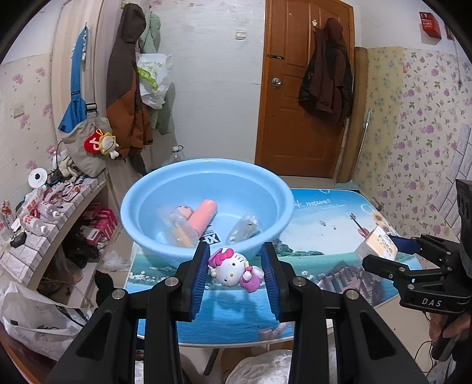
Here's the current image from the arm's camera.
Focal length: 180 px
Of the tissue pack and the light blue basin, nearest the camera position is the tissue pack.
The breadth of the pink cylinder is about 0.03m.
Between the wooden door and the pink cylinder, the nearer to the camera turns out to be the pink cylinder.
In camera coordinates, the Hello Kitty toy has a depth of 0.10m.
